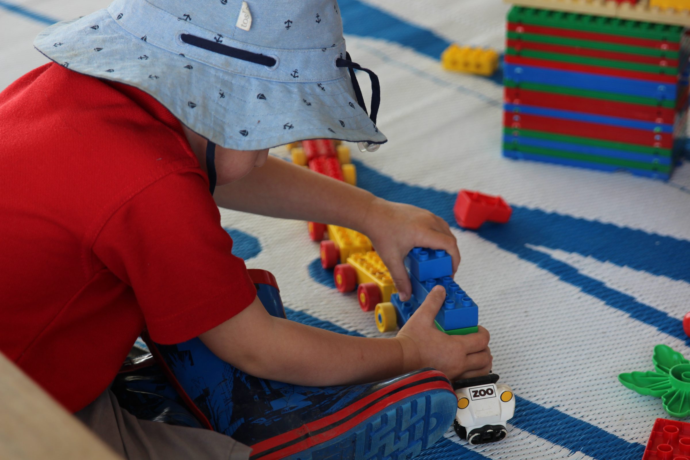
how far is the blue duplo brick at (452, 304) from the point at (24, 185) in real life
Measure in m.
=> 0.357 m.
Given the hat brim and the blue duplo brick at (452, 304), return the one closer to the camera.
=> The hat brim.
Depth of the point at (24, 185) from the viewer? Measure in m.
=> 0.746 m.
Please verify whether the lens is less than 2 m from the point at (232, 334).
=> Yes.
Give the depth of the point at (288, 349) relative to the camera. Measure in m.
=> 0.804 m.
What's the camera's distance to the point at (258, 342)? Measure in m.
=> 0.792 m.
